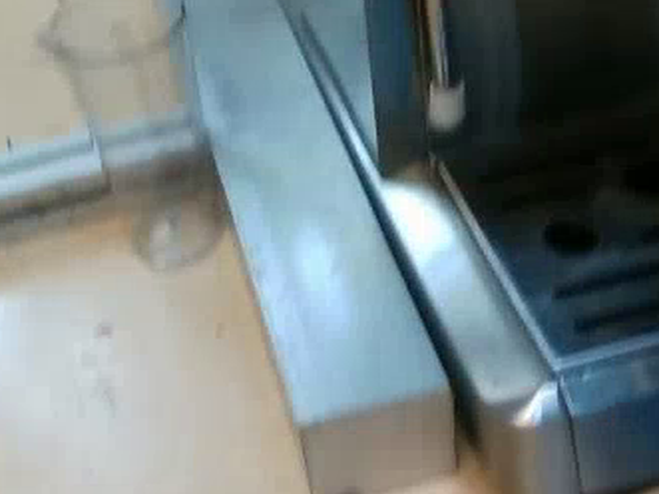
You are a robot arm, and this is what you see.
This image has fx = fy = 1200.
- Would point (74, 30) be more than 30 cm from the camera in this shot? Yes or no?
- yes
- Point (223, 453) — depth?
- approx. 43.8 cm
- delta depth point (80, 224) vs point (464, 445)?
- approx. 11.5 cm
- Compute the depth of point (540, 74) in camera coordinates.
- approx. 44.8 cm
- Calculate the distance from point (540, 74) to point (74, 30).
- approx. 17.8 cm
